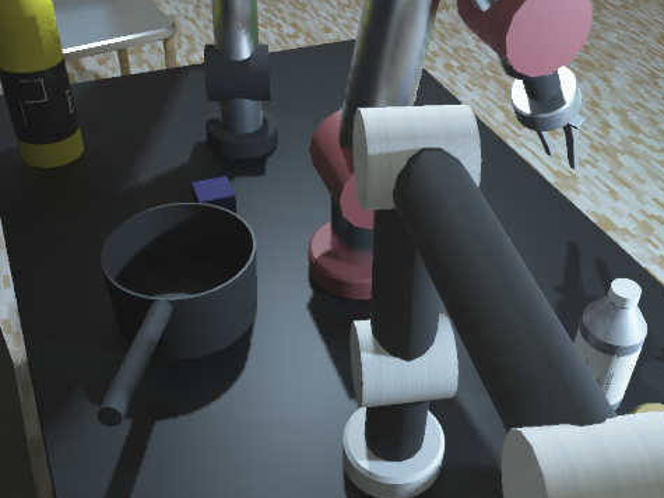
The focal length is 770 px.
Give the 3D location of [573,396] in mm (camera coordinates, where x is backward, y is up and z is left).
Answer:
(-409, -80, -131)

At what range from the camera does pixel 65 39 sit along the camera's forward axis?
187.0cm

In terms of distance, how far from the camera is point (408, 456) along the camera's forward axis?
747 millimetres

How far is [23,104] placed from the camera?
1106 millimetres

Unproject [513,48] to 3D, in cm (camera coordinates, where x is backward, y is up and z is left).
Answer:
(-75.1, 20.1, -18.2)

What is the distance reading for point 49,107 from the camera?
1.117 metres

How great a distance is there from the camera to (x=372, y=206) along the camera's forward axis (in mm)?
571

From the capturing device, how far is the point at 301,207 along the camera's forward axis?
110.9 centimetres

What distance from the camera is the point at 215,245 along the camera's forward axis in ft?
3.247

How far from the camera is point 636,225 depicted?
209.8 cm

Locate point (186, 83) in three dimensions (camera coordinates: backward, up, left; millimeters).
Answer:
(-1381, 294, 256)

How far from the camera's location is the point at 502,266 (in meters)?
0.472

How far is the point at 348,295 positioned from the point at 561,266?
0.295 m

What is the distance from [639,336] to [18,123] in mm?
883

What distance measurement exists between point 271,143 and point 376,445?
1.969 ft

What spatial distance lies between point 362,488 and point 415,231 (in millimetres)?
339
